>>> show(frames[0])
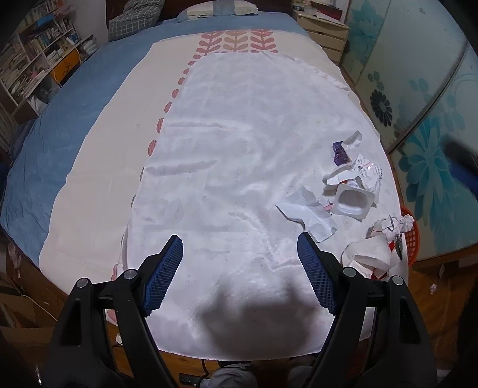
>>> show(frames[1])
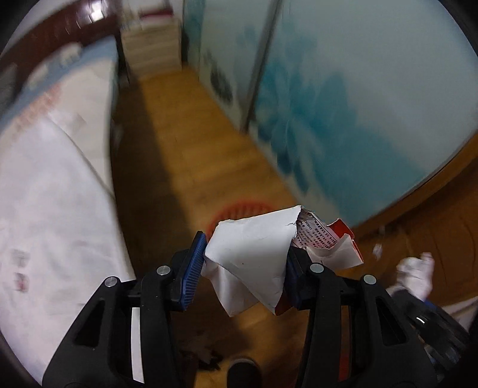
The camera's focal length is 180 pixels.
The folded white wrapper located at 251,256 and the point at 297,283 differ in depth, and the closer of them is the point at 297,283.
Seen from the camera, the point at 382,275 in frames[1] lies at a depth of 650 mm.
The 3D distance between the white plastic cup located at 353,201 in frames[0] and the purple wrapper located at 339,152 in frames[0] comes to 100 mm.
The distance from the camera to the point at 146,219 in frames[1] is 663 mm.
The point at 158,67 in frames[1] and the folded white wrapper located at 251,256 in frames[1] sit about 1628 mm from each other.
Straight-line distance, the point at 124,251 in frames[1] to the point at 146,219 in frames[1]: 492 mm.
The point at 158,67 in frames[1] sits 1136 mm from the camera.
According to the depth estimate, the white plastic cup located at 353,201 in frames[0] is 242 mm from the camera.
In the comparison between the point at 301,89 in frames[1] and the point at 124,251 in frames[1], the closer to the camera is the point at 124,251 in frames[1].
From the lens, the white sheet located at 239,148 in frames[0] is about 323 mm away.
